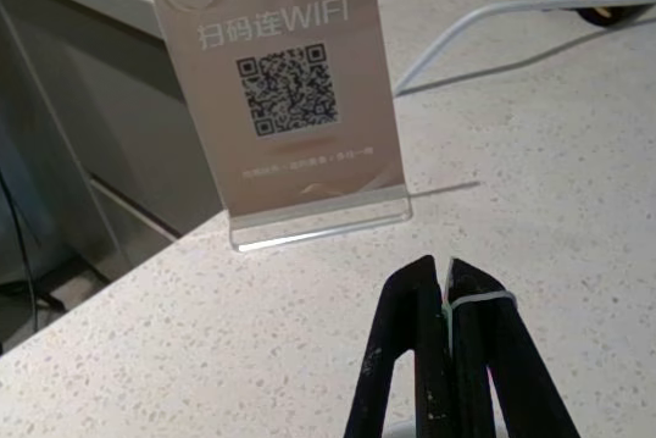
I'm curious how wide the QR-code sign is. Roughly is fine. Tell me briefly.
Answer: About 4 cm.
